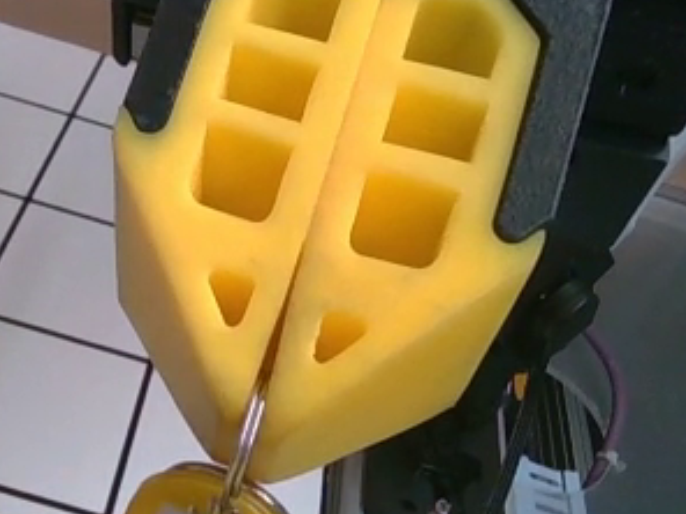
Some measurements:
The real-world distance between the point at 596,241 and the point at 534,153 is approximately 7.2 centimetres.
A string stretched from the point at 522,450 to the point at 673,202 would measure 36.3 centimetres.
Seen from the camera, the point at 351,281 lies at a depth of 10.1 centimetres.
The distance between the lens and the point at 673,202 is 78.6 centimetres.
The segment joining the point at 374,75 and the point at 650,487 has a length of 48.2 centimetres.
The point at 650,487 sits 53.8 centimetres from the camera.
